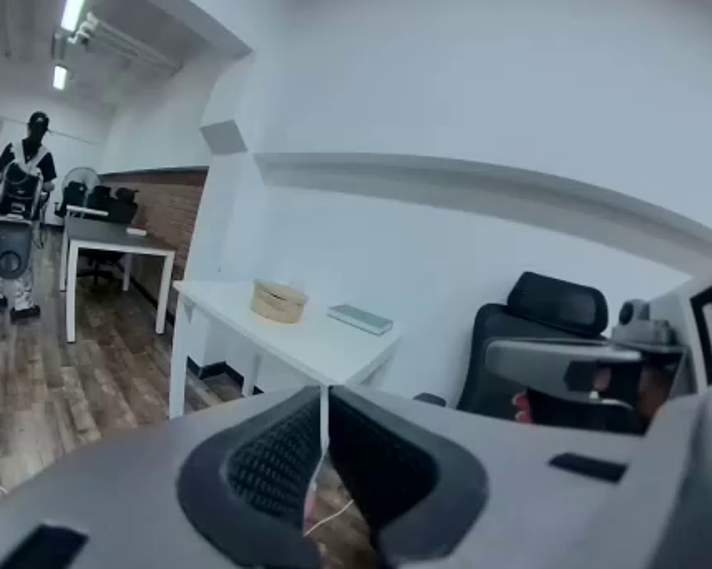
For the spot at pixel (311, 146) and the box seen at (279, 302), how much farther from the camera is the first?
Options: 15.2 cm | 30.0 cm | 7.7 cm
30.0 cm

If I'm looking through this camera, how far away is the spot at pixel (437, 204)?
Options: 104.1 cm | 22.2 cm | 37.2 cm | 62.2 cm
104.1 cm

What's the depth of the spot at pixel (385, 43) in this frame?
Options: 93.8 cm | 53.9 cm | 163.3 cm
93.8 cm

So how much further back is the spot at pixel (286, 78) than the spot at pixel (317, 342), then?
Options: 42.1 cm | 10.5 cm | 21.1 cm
42.1 cm

